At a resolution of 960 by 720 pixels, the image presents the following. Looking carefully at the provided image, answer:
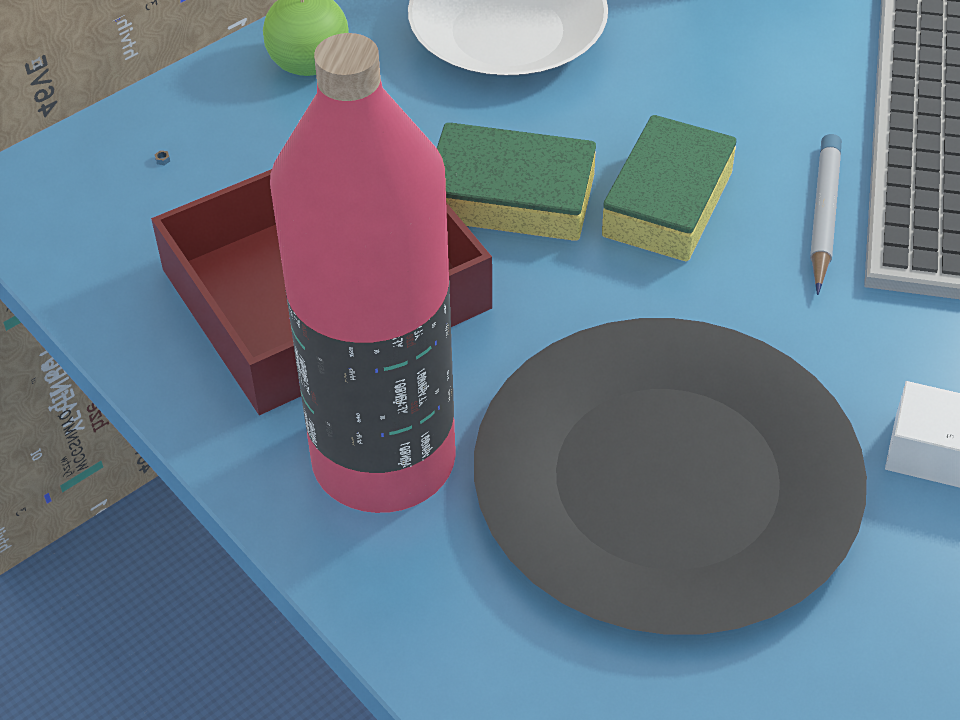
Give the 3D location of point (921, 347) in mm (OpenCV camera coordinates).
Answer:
(282, -8, 1071)

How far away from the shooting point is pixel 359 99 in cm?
78.6

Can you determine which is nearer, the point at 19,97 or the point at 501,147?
the point at 501,147

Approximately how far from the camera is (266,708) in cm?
171.9

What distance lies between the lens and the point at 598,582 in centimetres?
94.7

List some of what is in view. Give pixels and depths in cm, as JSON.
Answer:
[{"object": "marker", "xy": [825, 207], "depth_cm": 113.2}, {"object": "sponge", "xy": [517, 179], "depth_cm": 112.9}]

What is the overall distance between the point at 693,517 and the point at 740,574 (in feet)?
0.160

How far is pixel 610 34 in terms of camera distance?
127.3 cm

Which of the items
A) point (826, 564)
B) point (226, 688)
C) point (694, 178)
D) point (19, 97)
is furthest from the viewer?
point (226, 688)

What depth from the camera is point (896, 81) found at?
1209mm

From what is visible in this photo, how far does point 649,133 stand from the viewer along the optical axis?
3.783 ft

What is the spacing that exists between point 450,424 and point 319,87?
0.258 meters

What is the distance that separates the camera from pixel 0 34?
139.5 centimetres

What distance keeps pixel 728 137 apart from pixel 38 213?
47.7 centimetres

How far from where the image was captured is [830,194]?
1.140 meters

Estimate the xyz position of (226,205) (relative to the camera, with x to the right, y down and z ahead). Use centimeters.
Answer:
(-16.7, -10.2, 110.6)

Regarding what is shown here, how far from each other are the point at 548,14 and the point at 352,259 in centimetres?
51.8

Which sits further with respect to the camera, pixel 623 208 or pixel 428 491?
pixel 623 208
